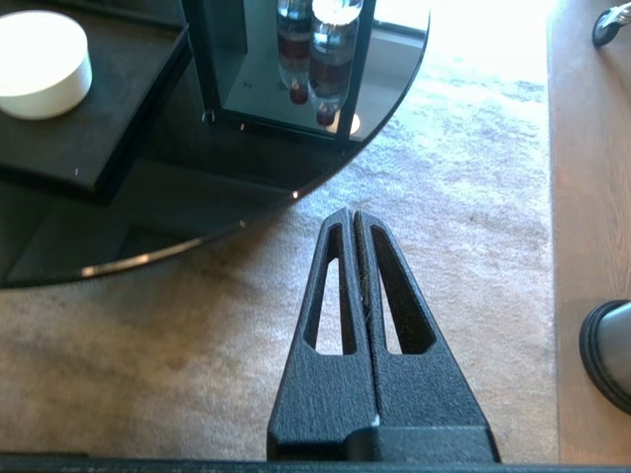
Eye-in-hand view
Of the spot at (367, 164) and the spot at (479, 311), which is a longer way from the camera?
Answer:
The farther one is the spot at (367, 164).
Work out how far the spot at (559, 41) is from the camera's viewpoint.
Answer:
127.0 centimeters from the camera.
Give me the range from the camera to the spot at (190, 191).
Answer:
It's about 40.4 centimeters away.
